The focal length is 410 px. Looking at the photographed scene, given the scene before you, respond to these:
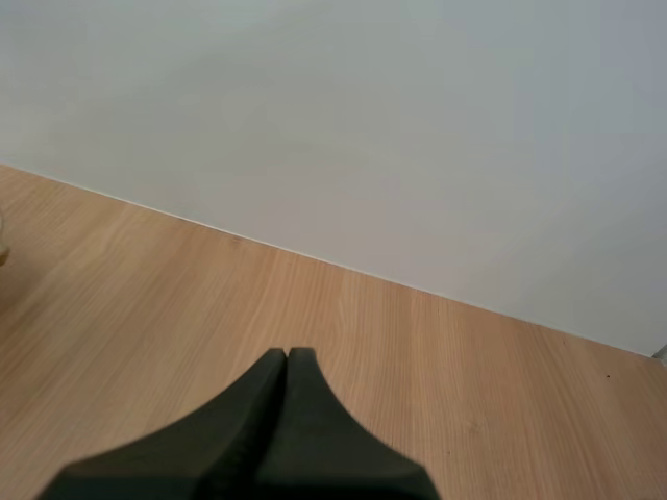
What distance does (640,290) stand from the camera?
1.472 feet

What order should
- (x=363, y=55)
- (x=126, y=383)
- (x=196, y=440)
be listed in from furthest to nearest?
(x=363, y=55), (x=126, y=383), (x=196, y=440)

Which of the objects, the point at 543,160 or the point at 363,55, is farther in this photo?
the point at 543,160

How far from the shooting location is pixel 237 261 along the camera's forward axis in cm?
44.1

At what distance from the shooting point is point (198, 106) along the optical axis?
1.269 ft

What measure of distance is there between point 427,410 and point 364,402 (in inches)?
2.35

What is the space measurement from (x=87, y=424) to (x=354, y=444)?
11.54 inches

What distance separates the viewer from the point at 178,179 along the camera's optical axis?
44.0 cm

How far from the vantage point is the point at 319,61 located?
0.349 meters

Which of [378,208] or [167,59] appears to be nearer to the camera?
[167,59]

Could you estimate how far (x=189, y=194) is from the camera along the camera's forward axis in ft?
1.475

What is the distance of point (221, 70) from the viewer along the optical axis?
1.191 feet

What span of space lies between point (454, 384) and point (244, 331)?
0.208m

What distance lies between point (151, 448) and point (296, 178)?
1.242ft

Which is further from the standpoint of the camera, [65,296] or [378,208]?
[378,208]

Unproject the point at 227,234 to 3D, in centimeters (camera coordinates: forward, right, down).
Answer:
(46.9, -12.6, -2.2)

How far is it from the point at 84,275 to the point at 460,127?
37.4cm

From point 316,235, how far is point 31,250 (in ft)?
0.914

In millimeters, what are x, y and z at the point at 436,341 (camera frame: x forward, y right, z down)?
(428, 106, 92)

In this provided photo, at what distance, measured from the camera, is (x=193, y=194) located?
44.9 cm

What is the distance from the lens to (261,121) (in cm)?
38.7

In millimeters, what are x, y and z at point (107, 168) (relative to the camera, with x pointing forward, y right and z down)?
(444, -253, -95)

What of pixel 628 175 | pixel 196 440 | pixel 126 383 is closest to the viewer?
pixel 196 440
